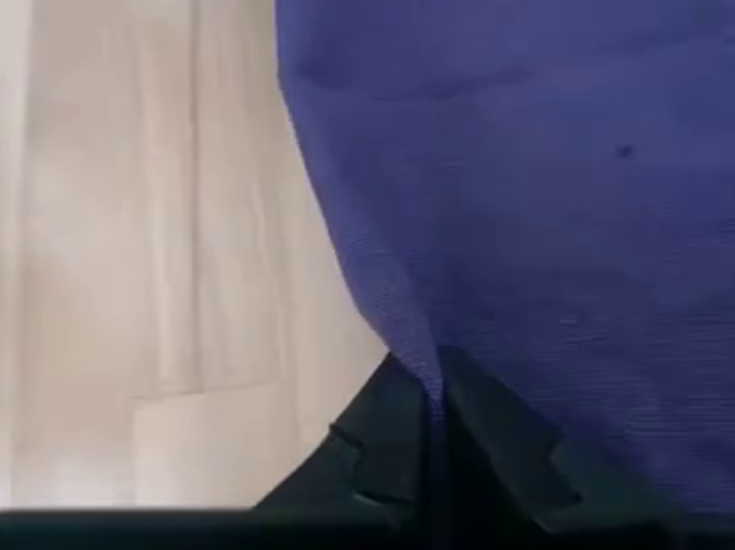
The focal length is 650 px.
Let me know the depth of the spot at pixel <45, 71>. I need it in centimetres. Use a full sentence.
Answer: The range from the camera to the spot at pixel <45, 71> is 19.1 cm.
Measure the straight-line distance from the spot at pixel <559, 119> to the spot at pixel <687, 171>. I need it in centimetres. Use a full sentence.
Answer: The spot at pixel <687, 171> lies at a distance from the spot at pixel <559, 119> of about 2.3 cm.
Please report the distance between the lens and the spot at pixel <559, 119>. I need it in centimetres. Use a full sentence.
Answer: In this image, the depth of the spot at pixel <559, 119> is roughly 11.3 cm.
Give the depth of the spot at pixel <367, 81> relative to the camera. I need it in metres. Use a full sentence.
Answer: From the lens, the spot at pixel <367, 81> is about 0.133 m away.
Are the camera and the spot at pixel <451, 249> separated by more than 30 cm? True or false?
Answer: false
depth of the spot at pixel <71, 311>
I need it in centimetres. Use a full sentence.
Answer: In camera coordinates, the spot at pixel <71, 311> has a depth of 16.9 cm.
